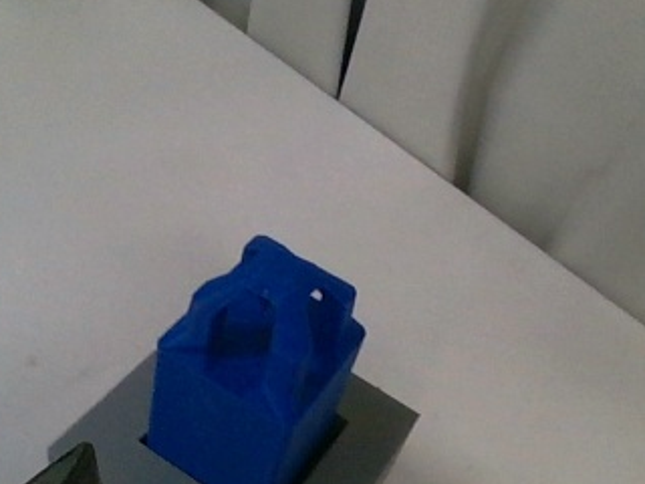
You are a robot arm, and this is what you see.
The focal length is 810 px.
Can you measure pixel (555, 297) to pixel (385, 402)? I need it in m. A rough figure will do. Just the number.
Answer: 0.24
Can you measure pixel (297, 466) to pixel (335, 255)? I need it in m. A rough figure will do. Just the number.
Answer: 0.24
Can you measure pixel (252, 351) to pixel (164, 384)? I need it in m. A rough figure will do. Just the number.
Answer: 0.03
